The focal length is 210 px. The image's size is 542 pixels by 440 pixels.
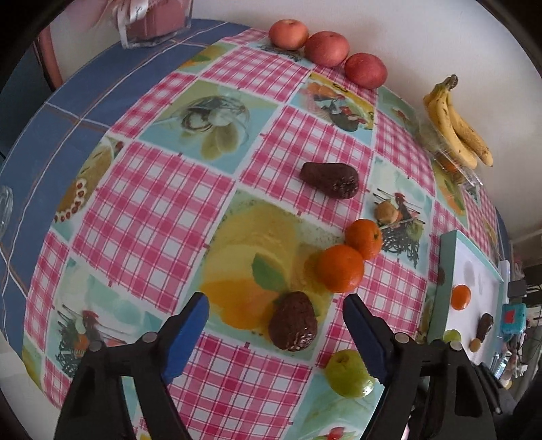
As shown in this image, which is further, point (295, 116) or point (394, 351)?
point (295, 116)

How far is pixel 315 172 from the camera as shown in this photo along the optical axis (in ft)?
0.587

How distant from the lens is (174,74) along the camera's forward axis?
19.3 centimetres

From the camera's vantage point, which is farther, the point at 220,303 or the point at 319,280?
the point at 319,280

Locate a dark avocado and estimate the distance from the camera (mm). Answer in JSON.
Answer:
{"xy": [293, 321], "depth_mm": 135}

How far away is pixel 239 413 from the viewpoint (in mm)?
127

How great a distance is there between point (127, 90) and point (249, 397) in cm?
37.6

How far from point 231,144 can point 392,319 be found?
0.244 meters

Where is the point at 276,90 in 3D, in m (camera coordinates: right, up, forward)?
(0.003, 0.189, 0.216)

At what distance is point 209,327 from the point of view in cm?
14.4

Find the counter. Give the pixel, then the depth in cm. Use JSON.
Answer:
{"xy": [152, 210], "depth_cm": 15.3}

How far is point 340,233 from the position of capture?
19.0cm

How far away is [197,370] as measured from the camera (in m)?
0.131

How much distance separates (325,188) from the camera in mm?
183

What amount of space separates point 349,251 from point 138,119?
10.05 inches

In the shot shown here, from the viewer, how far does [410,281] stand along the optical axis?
7.83 inches

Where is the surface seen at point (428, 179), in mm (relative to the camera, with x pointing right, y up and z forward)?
(236, 91, 246)

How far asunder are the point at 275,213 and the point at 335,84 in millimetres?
256

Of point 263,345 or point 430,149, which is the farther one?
point 430,149
